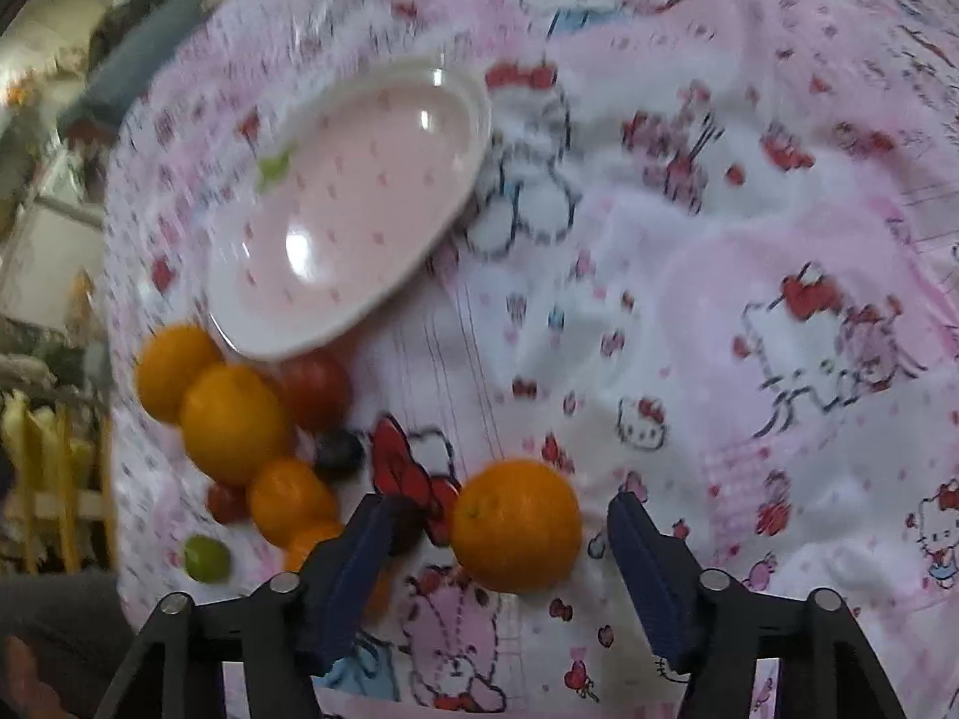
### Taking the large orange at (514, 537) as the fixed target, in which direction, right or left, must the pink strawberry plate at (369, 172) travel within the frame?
right

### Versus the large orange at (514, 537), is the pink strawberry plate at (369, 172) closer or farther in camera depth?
farther

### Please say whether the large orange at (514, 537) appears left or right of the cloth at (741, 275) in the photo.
left

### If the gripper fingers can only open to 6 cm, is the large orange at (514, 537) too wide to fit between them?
no

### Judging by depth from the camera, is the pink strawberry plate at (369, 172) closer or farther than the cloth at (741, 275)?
farther

